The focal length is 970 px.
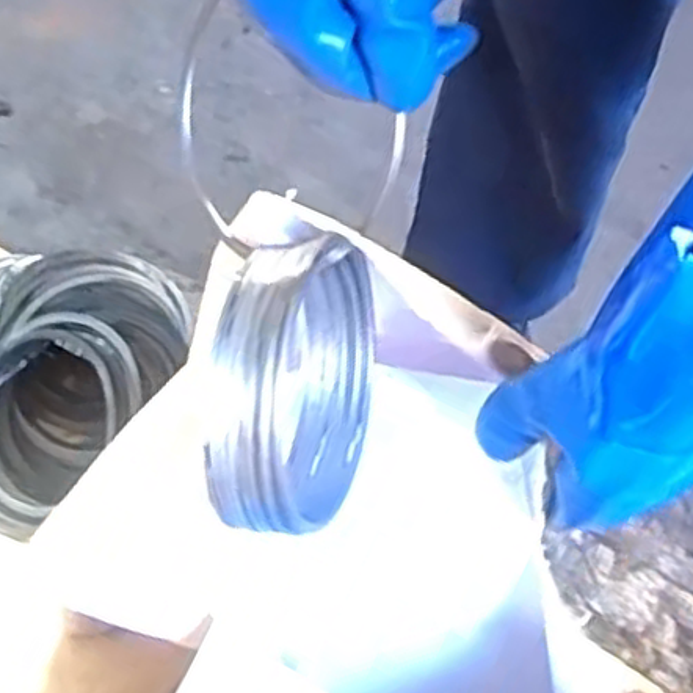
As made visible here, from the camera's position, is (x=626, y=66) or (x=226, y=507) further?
(x=626, y=66)

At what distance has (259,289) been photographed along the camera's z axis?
47.4 centimetres

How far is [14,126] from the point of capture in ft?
4.177

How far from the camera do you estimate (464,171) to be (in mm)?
707

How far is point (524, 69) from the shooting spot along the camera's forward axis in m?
0.648

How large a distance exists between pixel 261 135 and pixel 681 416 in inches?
36.02

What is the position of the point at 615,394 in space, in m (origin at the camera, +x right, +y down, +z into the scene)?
(0.114, 0.020, 0.431)

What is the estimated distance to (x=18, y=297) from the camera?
2.949 ft

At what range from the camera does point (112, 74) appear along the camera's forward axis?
1.372 m

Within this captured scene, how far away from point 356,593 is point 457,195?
297 millimetres

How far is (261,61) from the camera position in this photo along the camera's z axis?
1357 mm

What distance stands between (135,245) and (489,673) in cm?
66.0

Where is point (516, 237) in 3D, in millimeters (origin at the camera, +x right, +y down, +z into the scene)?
(126, -82, 742)

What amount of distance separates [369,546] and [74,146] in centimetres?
82.2

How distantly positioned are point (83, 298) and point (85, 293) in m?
0.011

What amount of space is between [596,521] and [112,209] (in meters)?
0.824

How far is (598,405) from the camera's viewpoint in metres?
0.442

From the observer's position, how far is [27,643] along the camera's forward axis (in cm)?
66.7

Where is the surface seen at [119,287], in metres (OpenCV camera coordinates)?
(-0.200, -0.052, 0.836)
